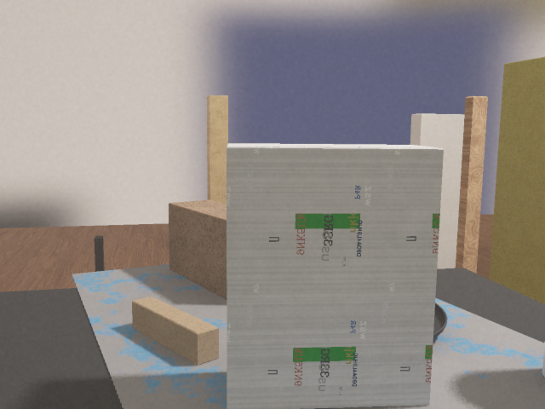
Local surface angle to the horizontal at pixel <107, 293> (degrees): 0
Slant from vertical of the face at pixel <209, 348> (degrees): 0
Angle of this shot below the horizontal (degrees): 8
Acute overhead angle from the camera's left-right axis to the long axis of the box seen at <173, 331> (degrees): 48
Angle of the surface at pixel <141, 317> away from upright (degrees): 0
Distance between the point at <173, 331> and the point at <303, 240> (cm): 17
